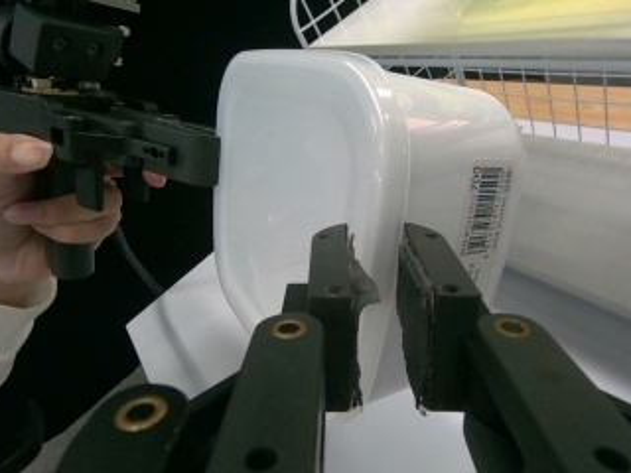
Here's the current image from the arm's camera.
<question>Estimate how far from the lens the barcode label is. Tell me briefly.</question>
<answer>Maybe 15.2 cm.</answer>
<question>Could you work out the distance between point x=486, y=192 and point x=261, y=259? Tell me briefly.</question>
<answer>Roughly 9.7 cm.</answer>
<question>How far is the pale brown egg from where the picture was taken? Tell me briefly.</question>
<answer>I can't answer that: there isn't a pale brown egg in the photo.</answer>
